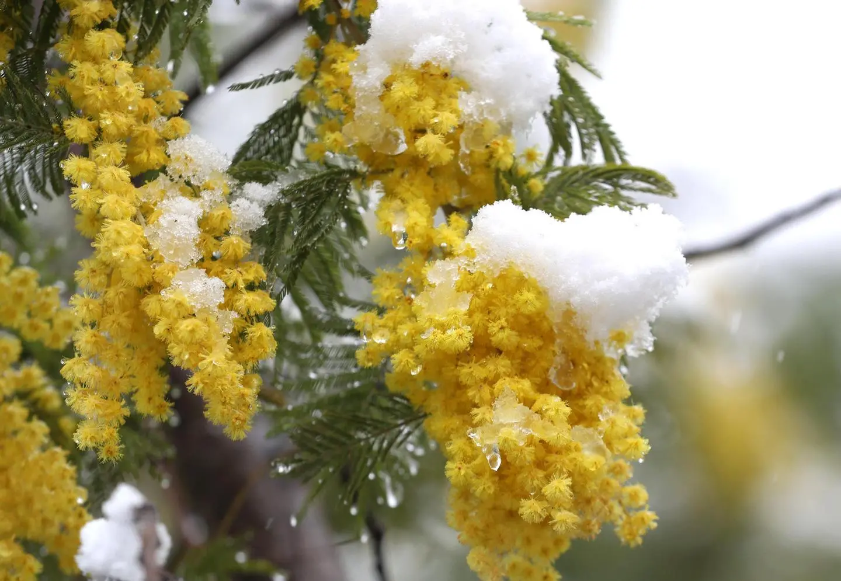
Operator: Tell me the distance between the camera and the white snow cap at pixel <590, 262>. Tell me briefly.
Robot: 241 mm, roughly.
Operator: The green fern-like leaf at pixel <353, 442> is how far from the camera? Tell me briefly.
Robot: Close to 273 mm.
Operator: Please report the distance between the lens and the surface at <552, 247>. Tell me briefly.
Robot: It's 239 mm away.
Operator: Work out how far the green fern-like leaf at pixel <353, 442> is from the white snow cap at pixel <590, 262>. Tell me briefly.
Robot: Around 74 mm.
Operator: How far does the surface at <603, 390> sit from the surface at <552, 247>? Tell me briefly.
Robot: approx 32 mm
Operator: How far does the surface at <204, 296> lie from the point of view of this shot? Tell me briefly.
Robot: Close to 228 mm.
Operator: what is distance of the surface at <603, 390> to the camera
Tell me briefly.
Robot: 240 mm or so.
